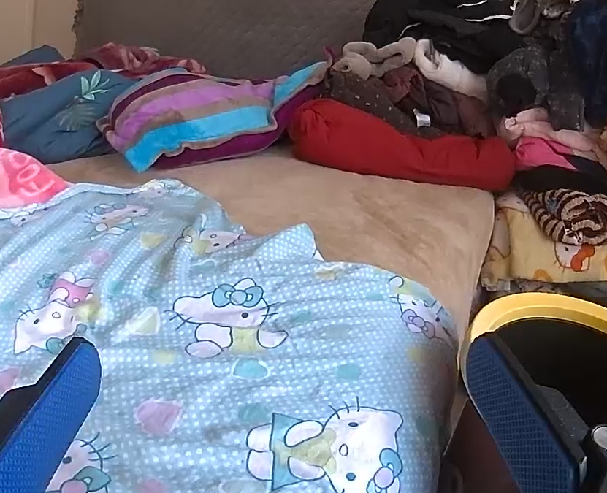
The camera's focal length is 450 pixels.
[INFO] estimated depth of point 335,282: 17.9 inches
[INFO] estimated depth of the blanket at 146,342: 14.1 inches
[INFO] estimated depth of point 403,116: 39.1 inches
[INFO] estimated depth of point 229,89: 37.5 inches
[INFO] estimated depth of point 340,274: 18.3 inches
[INFO] estimated depth of point 285,430: 11.2 inches
[INFO] point 229,89 distance from point 350,212: 17.4 inches
[INFO] camera proximity point 315,439 vs point 350,212: Point 315,439
